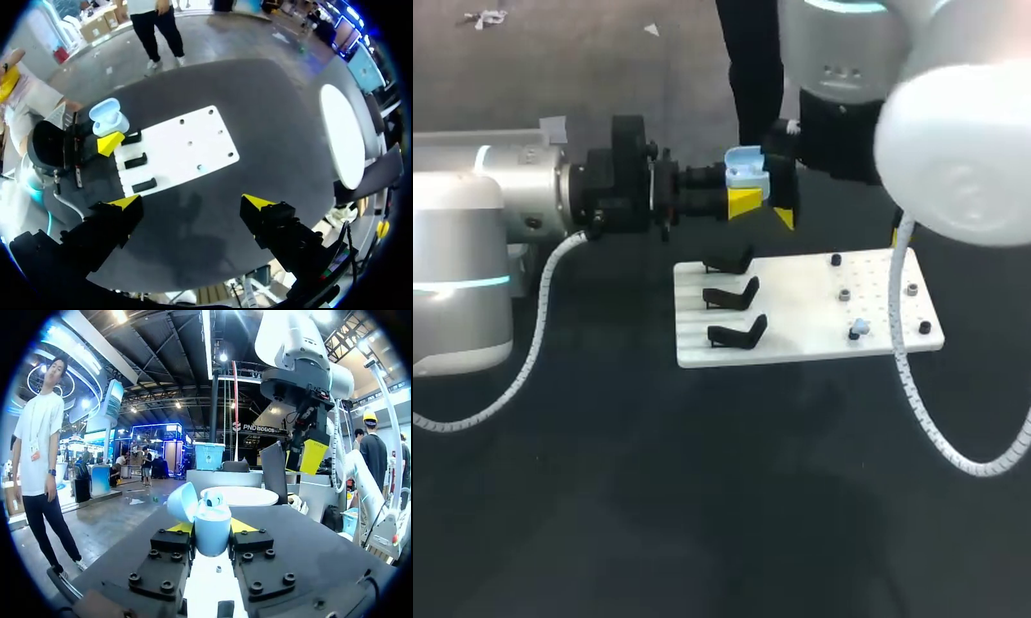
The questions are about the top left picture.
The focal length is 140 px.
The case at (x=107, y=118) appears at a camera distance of six inches.
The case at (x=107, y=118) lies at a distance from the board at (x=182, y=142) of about eight inches.
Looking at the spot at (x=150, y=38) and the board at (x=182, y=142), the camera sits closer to the board at (x=182, y=142).
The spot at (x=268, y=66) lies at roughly sixteen inches from the camera.
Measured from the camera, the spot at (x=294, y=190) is twelve inches away.
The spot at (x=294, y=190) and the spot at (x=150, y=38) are fifty-four inches apart.
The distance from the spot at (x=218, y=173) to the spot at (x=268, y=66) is eighteen inches.
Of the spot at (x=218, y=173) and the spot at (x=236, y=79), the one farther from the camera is the spot at (x=236, y=79).
